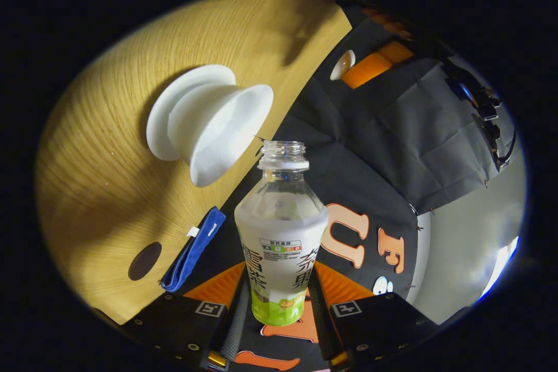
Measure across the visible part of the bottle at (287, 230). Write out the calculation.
Real span ≈ 5.0 cm
Opposite edges: (240, 240), (327, 223)
Span in pixels = sqrt((327 - 240)^2 + (240 - 223)^2) = 89 px
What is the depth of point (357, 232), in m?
0.705
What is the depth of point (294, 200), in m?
0.090
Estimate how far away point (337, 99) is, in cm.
78.6
